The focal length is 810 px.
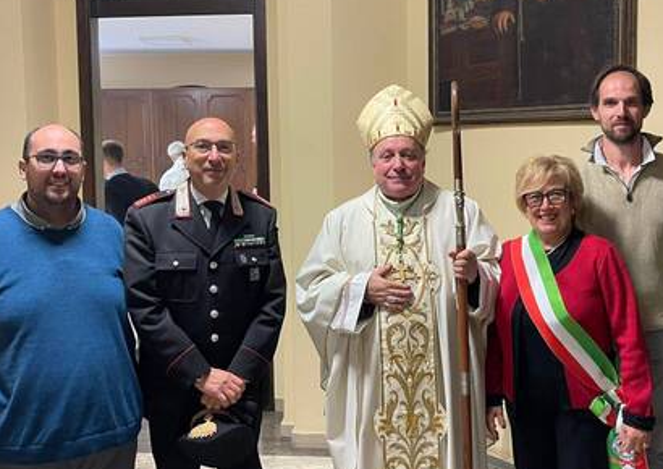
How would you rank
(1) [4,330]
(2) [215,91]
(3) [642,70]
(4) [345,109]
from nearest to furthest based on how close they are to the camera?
(1) [4,330]
(3) [642,70]
(4) [345,109]
(2) [215,91]

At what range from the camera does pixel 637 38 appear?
2.67 meters

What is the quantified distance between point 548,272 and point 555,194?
193 millimetres

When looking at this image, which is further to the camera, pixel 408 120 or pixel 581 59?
pixel 581 59

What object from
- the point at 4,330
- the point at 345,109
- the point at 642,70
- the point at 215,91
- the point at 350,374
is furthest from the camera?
the point at 215,91

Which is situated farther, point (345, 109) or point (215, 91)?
point (215, 91)

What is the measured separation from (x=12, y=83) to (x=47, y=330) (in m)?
2.25

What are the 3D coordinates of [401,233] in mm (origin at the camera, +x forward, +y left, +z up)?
(2173, -188, 3)

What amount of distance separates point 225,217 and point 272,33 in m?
2.03

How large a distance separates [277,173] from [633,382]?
2.41 meters

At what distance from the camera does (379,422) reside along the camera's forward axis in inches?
85.9

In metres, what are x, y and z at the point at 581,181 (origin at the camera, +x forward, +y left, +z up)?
(2.08, -0.64, 0.14)

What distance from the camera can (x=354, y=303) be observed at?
6.90 feet

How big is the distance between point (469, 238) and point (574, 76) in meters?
1.02

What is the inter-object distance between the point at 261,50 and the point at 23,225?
2.24 metres

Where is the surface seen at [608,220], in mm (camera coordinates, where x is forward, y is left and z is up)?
(2200, -754, 38)

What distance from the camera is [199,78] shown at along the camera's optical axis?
8315mm

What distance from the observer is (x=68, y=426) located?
6.24 feet

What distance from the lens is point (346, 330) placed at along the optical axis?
211 cm

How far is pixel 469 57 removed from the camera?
3229 mm

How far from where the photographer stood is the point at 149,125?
8.20 metres

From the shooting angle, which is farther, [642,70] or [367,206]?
[642,70]

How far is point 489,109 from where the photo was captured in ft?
10.4
